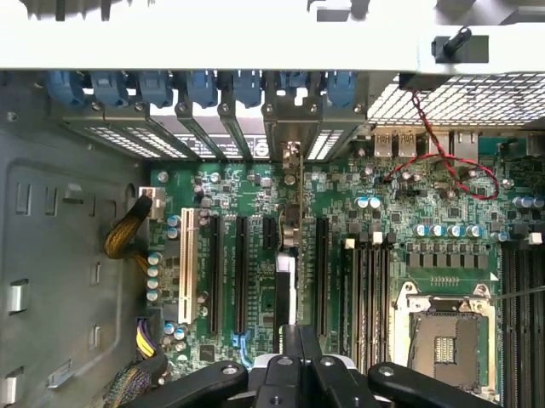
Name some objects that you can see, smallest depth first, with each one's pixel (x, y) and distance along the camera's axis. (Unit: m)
- blue plastic clip: [341, 85], 0.139 m
- blue plastic clip: [155, 87], 0.142 m
- blue plastic clip: [65, 87], 0.144 m
- blue plastic clip: [202, 89], 0.144 m
- blue plastic clip: [247, 89], 0.144 m
- blue plastic clip: [110, 88], 0.144 m
- white PCI slot: [187, 311], 0.248 m
- cylindrical capacitor: [437, 230], 0.251 m
- cylindrical capacitor: [473, 231], 0.251 m
- cylindrical capacitor: [420, 230], 0.252 m
- cylindrical capacitor: [501, 236], 0.252 m
- cylindrical capacitor: [523, 202], 0.253 m
- cylindrical capacitor: [169, 329], 0.254 m
- cylindrical capacitor: [455, 231], 0.254 m
- cylindrical capacitor: [152, 271], 0.255 m
- black memory slot: [242, 238], 0.256 m
- cylindrical capacitor: [153, 258], 0.257 m
- black expansion slot: [321, 247], 0.257 m
- black expansion slot: [215, 240], 0.258 m
- cylindrical capacitor: [172, 221], 0.258 m

